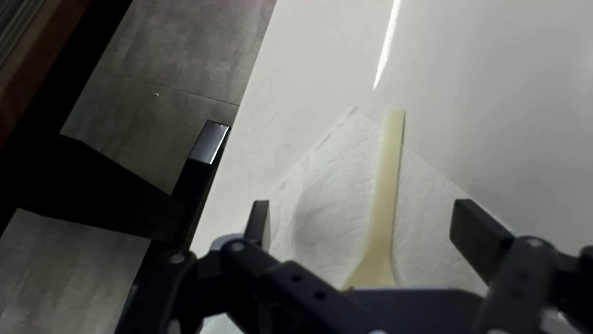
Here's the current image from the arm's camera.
- nearest to cam (pixel [111, 152]|pixel [235, 231]): pixel [235, 231]
- pixel [316, 242] z distance from camera (mm): 186
- pixel [404, 208] distance to camera (mm): 193
- camera-to-pixel [451, 129] distance (mm): 209
- pixel [235, 231] to pixel [400, 199] dist (mm): 95
- pixel [400, 199] depth (mm): 194
